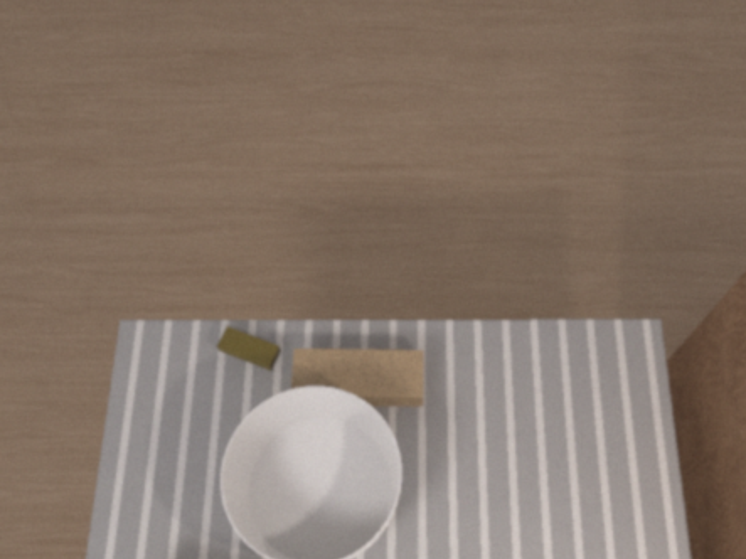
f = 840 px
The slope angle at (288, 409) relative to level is 83°.
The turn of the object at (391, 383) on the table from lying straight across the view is 2°.
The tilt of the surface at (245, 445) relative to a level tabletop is 84°.
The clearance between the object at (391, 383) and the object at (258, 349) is 2.5 centimetres.
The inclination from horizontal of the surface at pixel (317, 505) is 0°.
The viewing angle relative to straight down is 24°.
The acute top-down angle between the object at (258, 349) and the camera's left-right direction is 23°.
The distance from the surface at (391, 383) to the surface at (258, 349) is 18.1 centimetres.
